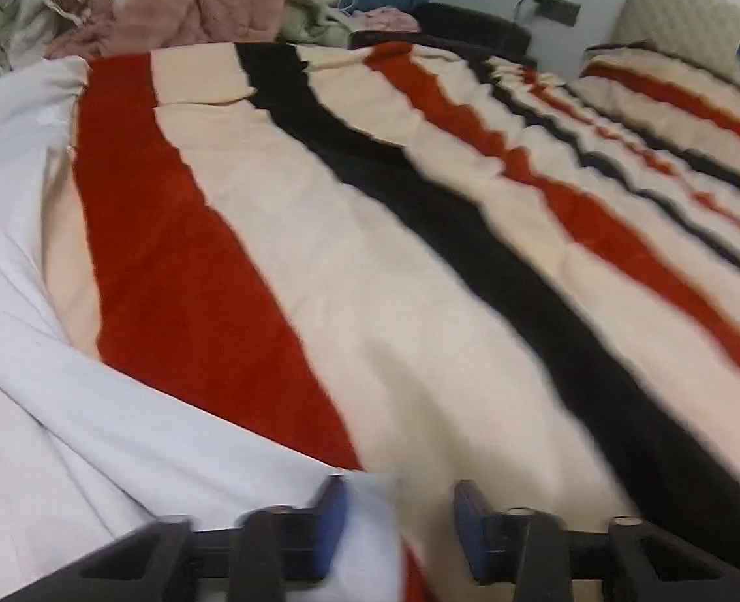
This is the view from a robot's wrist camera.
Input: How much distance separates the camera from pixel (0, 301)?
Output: 0.162 meters
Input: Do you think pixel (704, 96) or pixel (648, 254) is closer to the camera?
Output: pixel (648, 254)
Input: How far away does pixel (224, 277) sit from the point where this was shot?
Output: 0.228 meters
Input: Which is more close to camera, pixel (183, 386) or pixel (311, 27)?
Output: pixel (183, 386)
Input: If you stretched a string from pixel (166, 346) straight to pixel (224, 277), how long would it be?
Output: 0.053 meters
